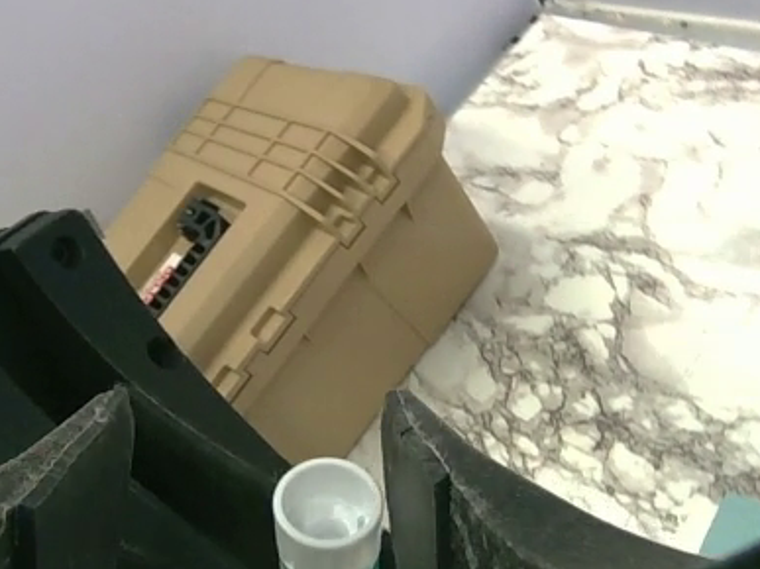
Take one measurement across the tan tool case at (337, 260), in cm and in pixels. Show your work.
True size ≈ 27.6 cm
Edge pixels: (179, 136), (437, 339)
Apparent size = √((437 - 179)² + (339 - 136)²) = 328 px
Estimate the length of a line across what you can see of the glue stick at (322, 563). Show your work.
True size ≈ 1.8 cm
Edge pixels: (281, 563), (378, 563)
Apparent size = 378 - 281 = 97 px
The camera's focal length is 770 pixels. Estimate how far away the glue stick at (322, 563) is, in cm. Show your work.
Distance from the camera = focal length × true size / apparent size = 770 × 1.8 / 97 = 14.3 cm
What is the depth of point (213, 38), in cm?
70.1
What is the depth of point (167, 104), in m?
0.707
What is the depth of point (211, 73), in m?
0.714
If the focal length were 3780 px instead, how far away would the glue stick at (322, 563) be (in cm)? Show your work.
Distance from the camera = focal length × true size / apparent size = 3780 × 1.8 / 97 = 70.1 cm
